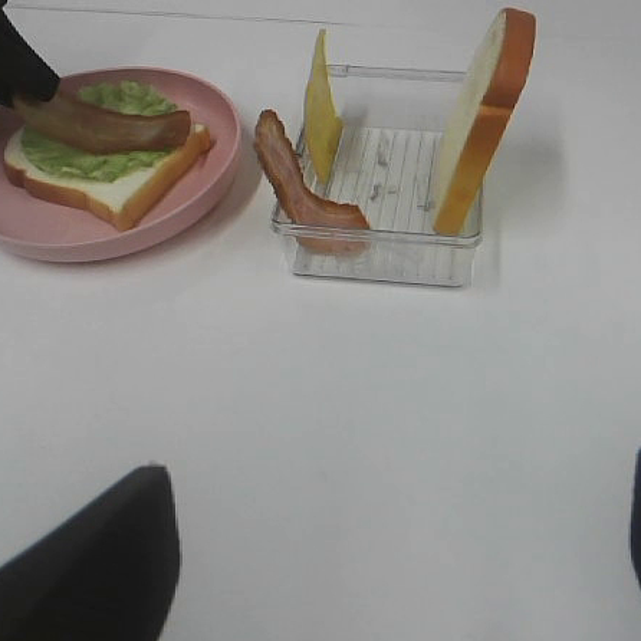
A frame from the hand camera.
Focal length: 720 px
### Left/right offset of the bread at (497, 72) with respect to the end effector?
Right 0.068 m.

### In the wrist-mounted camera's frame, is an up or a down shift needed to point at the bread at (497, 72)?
Up.

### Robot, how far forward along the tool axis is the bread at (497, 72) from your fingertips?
About 0.339 m.

